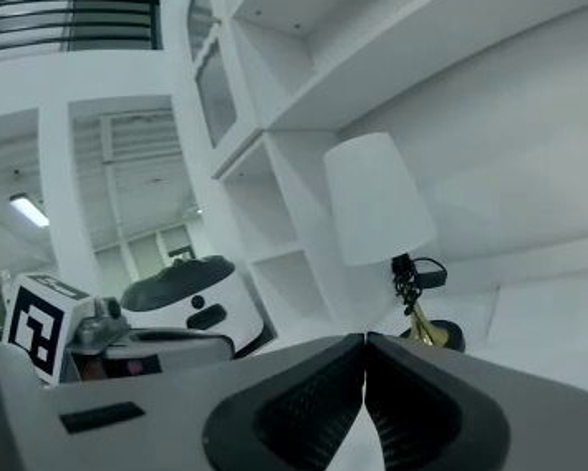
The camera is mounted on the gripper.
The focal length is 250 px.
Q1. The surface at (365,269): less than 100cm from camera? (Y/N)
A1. Y

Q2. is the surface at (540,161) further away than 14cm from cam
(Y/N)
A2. Y

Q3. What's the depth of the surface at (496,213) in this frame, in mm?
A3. About 404mm.

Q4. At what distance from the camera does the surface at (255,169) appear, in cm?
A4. 71.9cm or so.

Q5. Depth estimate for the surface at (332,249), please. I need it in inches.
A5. Roughly 21.4in.

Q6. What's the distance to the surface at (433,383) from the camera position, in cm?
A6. Somewhere near 6.4cm.

